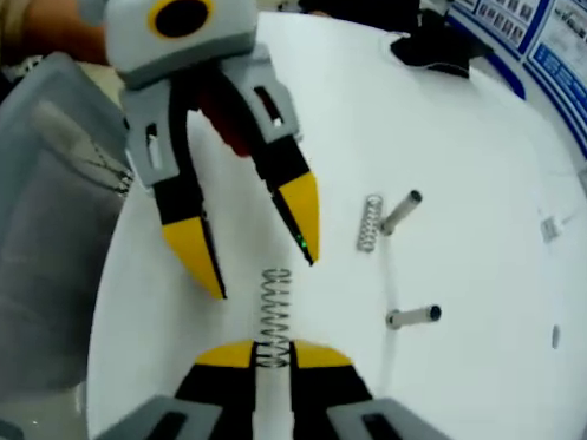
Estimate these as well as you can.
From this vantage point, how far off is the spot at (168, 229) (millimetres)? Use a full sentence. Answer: Looking through the camera, the spot at (168, 229) is about 114 millimetres away.
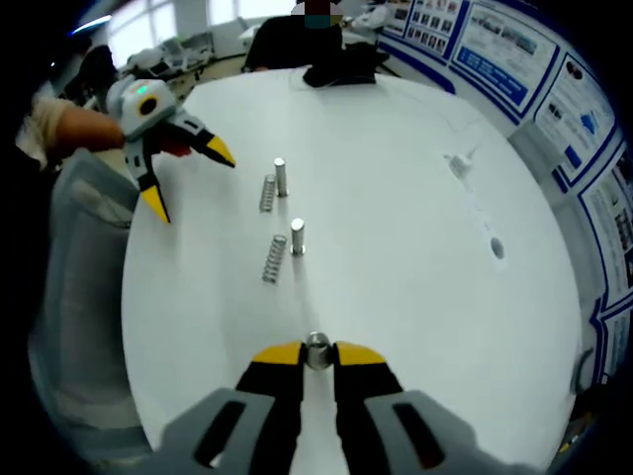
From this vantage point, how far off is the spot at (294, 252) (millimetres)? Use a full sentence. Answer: Looking through the camera, the spot at (294, 252) is about 231 millimetres away.
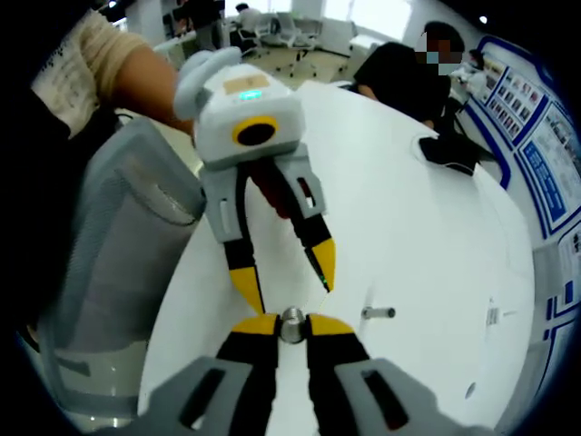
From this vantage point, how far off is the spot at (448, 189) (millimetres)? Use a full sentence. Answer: Looking through the camera, the spot at (448, 189) is about 325 millimetres away.
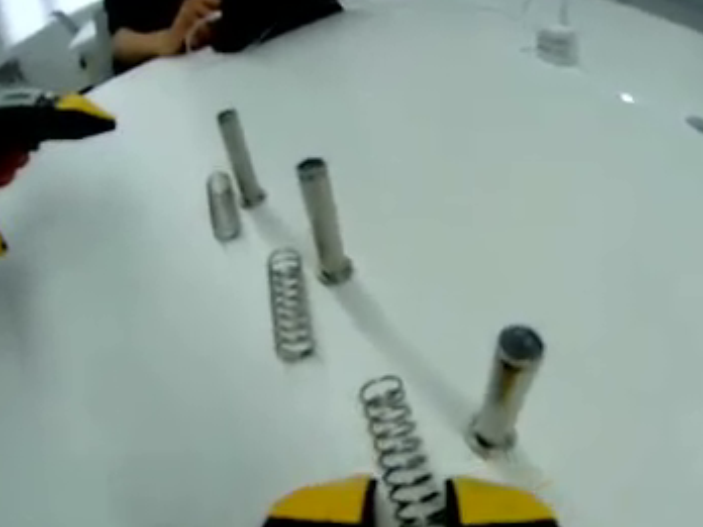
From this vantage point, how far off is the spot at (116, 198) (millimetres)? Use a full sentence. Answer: Looking through the camera, the spot at (116, 198) is about 279 millimetres away.
